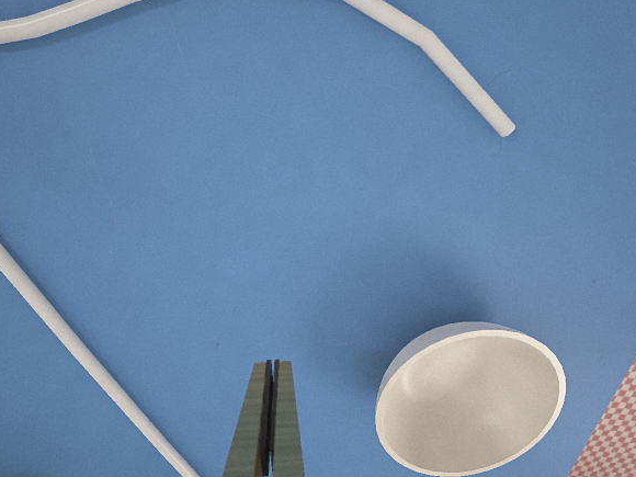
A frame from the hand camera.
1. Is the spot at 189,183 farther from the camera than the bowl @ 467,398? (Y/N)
N
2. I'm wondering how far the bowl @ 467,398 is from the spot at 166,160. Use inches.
7.9
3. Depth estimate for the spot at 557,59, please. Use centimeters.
14.7
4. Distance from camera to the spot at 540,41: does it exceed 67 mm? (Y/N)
Y
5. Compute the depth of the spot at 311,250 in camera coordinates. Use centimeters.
16.8
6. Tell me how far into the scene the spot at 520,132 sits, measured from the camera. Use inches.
6.1
